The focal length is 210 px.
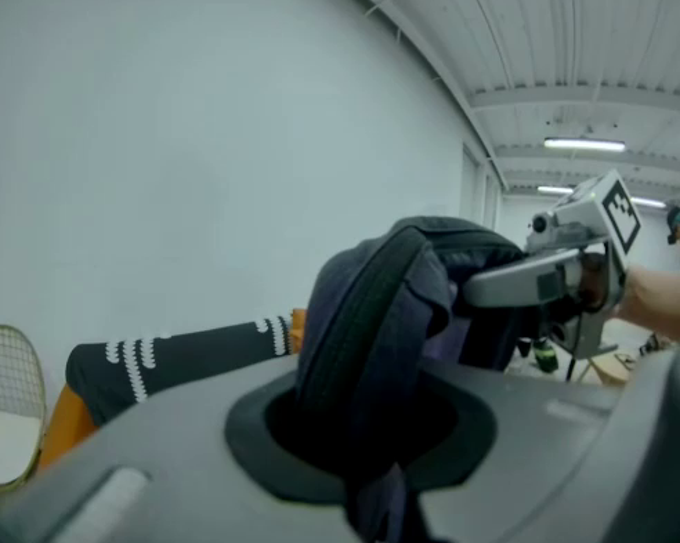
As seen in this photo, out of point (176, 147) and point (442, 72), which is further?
point (442, 72)

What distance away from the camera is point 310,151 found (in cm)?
107.4

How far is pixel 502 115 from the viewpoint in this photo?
219.8 centimetres

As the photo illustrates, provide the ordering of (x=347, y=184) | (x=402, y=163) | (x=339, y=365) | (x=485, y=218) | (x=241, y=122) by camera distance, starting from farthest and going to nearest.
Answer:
(x=485, y=218) > (x=402, y=163) > (x=347, y=184) > (x=241, y=122) > (x=339, y=365)

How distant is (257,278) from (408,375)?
1064 mm

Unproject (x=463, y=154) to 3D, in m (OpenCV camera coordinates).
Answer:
(2.051, -1.899, 2.795)

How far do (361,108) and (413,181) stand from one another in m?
0.878

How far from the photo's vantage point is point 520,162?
3.354m

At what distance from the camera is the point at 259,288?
106.0cm

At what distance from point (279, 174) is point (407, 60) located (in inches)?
76.16

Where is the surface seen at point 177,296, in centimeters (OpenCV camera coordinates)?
(-71.4, 12.5, 79.5)

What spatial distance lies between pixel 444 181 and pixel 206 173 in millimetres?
2539

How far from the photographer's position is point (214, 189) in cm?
81.1

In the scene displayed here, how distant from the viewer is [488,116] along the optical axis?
7.715 feet

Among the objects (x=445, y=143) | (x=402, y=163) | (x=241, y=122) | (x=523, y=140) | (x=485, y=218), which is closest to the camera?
(x=241, y=122)

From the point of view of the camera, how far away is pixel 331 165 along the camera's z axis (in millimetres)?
1187

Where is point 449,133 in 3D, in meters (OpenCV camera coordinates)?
(1.493, -1.839, 2.245)

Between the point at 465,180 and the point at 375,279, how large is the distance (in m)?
3.967

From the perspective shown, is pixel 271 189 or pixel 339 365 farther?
pixel 271 189

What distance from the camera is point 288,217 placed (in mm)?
1086

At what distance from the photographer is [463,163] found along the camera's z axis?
292.1cm

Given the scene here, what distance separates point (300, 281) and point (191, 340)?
64.7 cm

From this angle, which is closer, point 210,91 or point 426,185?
point 210,91
